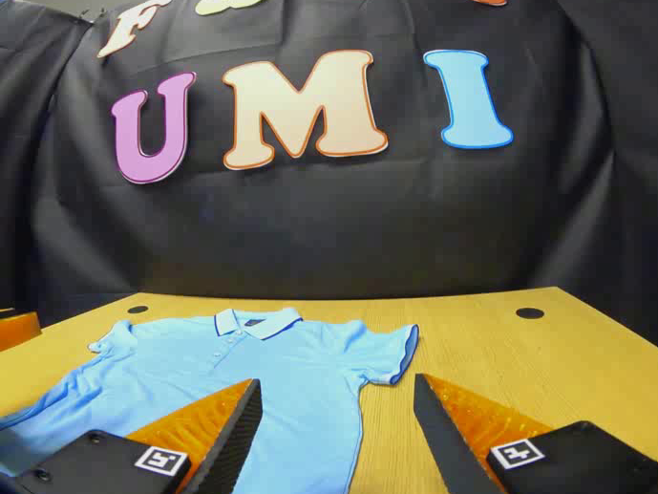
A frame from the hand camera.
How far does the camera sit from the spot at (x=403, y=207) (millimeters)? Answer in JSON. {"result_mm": 621}
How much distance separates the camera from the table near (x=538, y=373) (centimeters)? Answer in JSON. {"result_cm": 28.0}
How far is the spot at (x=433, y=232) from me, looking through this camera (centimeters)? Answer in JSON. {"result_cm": 62.2}
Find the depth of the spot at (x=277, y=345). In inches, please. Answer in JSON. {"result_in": 17.6}
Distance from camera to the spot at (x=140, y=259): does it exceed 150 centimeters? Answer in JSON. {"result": false}
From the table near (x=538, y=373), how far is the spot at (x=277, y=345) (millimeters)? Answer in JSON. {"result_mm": 374}
